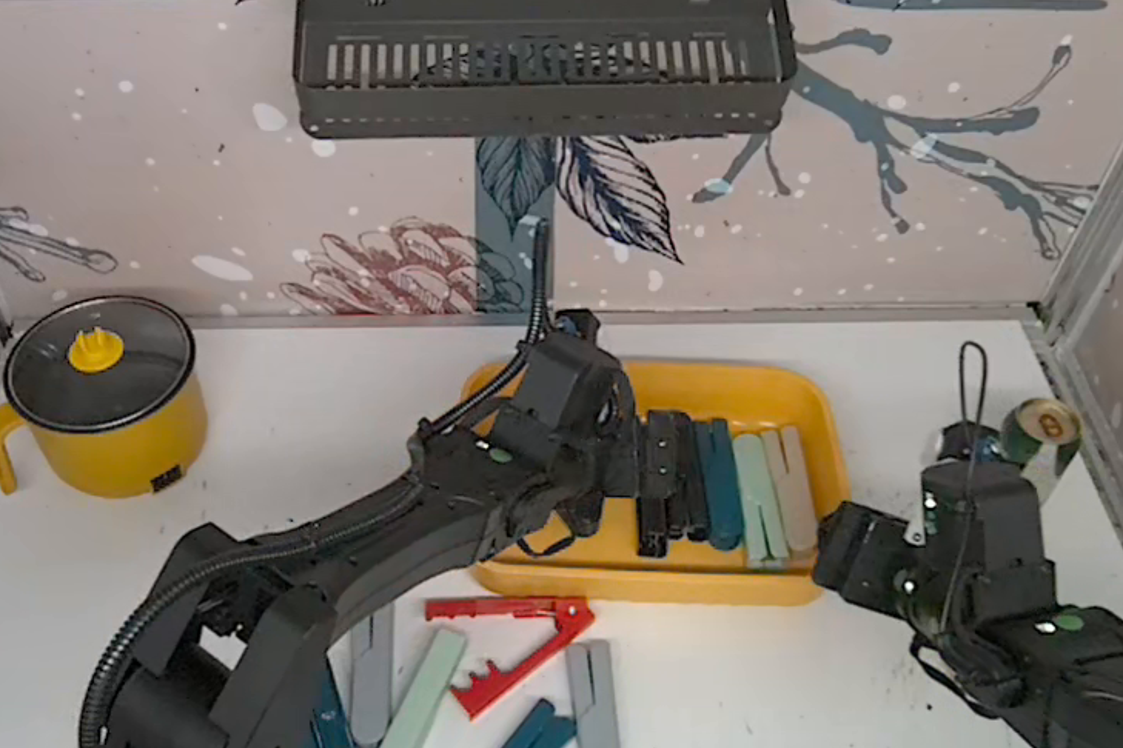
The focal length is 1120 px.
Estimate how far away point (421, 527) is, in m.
0.656
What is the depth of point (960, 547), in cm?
66.2
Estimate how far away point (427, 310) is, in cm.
127.2
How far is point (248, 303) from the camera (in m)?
1.267
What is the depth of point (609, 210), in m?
1.183
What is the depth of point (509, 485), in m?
0.709
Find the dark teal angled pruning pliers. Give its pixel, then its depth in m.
(539, 744), 0.903 m
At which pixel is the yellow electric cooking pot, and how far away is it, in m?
(113, 405), 1.100 m
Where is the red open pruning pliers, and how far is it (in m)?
(484, 691), 0.940 m
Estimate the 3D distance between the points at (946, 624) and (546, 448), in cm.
27.4
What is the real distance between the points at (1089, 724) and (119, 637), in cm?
48.3
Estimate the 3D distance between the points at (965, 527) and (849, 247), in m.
0.613
